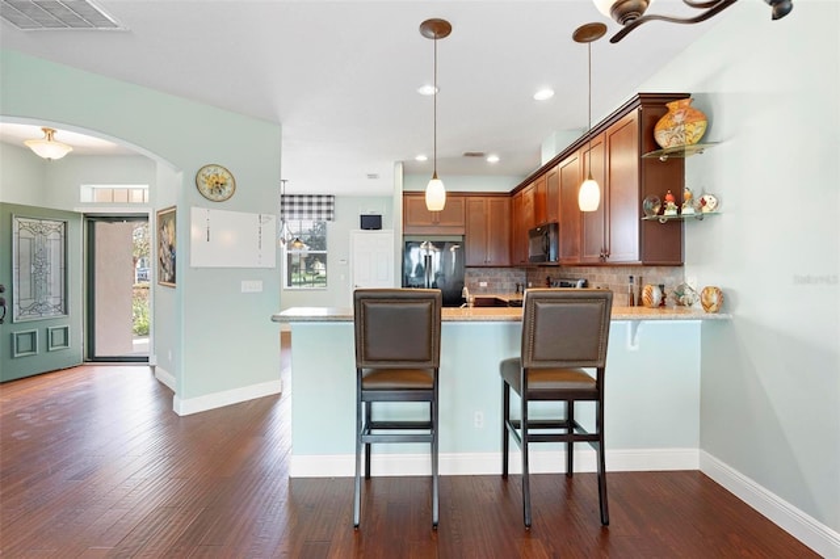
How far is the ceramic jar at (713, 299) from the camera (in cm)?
232.0
